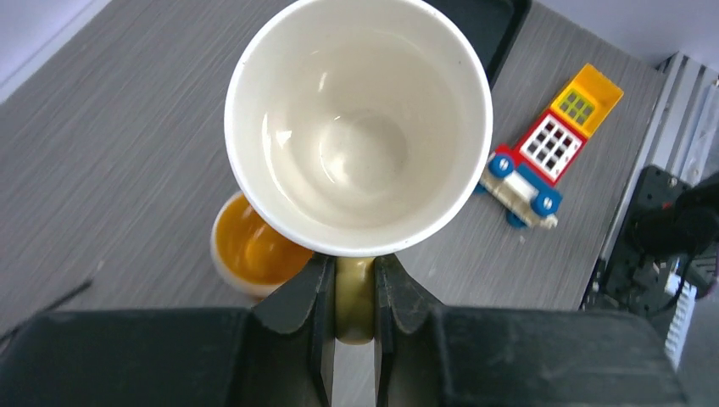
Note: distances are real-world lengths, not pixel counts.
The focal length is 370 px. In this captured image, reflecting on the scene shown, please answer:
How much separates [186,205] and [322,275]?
1.189 ft

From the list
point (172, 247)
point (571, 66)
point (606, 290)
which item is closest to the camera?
point (172, 247)

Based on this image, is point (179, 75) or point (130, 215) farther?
point (179, 75)

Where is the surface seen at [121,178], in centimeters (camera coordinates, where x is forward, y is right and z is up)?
(41.3, -27.0, 3.1)

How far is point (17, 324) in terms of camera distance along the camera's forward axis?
363mm

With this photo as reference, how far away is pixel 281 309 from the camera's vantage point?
3.14 inches

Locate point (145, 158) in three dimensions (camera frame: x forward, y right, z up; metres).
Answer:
(0.422, -0.248, 0.056)

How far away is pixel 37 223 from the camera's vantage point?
15.35 inches

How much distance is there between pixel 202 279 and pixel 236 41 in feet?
1.005

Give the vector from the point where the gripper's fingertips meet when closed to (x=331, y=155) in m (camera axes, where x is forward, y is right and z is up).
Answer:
(0.002, -0.009, 0.039)

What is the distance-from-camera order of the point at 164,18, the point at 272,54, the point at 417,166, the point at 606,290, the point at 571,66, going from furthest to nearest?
the point at 571,66
the point at 164,18
the point at 606,290
the point at 417,166
the point at 272,54

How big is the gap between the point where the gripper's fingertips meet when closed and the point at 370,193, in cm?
2.4

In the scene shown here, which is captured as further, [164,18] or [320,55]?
[164,18]

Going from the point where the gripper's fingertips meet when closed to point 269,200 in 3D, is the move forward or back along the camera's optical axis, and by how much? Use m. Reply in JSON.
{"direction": "back", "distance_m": 0.034}

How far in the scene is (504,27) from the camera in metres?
0.536

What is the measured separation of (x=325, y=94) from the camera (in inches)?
5.51

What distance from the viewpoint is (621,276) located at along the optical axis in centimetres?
44.7

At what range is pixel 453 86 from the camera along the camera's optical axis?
11.7 cm

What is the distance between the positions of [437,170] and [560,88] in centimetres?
49.4

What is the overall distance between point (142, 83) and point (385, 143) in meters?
0.422

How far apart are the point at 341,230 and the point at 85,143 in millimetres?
434

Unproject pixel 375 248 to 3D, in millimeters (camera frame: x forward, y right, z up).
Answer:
(110, 5, -13)

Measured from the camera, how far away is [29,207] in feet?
1.290

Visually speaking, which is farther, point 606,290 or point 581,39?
point 581,39

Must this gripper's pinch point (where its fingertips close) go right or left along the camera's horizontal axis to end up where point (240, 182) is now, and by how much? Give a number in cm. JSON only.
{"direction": "left", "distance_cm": 3.3}

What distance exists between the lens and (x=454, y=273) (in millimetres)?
433

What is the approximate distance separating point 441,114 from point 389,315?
0.254 feet
